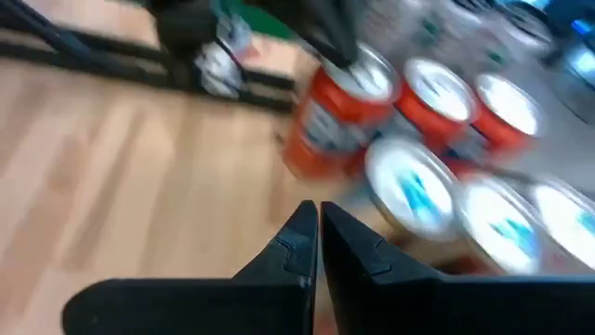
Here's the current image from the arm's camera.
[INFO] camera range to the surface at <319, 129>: 8.9 inches
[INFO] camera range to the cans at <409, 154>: 6.6 inches
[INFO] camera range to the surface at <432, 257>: 6.6 inches
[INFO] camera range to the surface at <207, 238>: 15.2 inches
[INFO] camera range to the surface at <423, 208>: 6.0 inches
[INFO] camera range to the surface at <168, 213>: 15.3 inches
